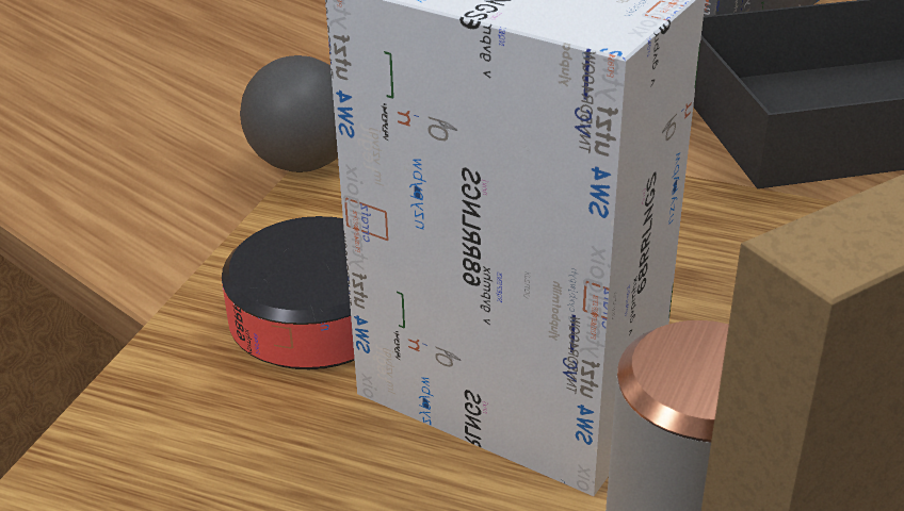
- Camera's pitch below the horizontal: 35 deg
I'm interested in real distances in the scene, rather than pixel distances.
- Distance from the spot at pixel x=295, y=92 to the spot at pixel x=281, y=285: 14.8 cm
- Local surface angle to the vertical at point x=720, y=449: 0 deg
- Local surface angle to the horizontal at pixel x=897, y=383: 90 deg
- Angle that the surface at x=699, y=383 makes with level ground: 0 deg
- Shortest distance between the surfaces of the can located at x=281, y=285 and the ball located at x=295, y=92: 7.4 cm
